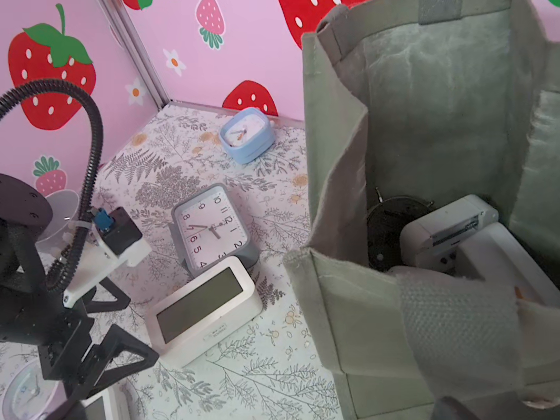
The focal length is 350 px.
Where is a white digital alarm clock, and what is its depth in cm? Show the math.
Location: (215, 304)
Opposite edges: (184, 285), (220, 340)
Apparent size = √((220 - 184)² + (340 - 285)²) = 66 px
Actual size ≈ 8.0 cm
Depth = focal length × actual size / apparent size = 350 × 8.0 / 66 = 42.4 cm
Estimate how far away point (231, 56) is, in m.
0.70
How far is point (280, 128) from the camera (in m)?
0.69
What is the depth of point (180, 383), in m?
0.43
